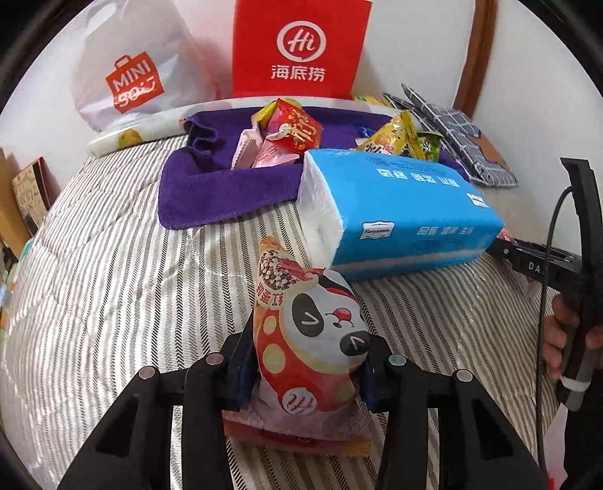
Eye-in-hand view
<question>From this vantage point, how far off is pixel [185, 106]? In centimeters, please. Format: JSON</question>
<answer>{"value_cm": 26.6}</answer>
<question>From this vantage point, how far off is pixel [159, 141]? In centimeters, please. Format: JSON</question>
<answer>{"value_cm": 28.2}</answer>
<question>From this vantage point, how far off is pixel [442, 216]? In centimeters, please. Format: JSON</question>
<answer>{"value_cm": 12.4}</answer>
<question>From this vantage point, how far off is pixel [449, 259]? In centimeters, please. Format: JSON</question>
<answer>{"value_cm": 16.0}</answer>
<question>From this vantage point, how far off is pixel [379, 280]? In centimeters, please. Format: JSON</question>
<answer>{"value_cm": 15.7}</answer>
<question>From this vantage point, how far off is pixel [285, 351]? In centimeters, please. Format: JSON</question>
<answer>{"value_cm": 7.3}</answer>
